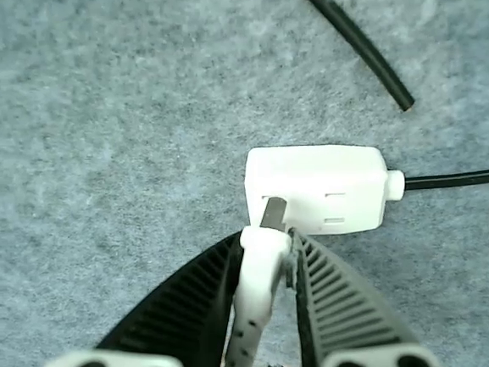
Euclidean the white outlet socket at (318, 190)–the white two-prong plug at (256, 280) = 3.8cm
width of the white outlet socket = 3.3cm
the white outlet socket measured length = 5.7cm
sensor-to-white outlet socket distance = 13.2cm
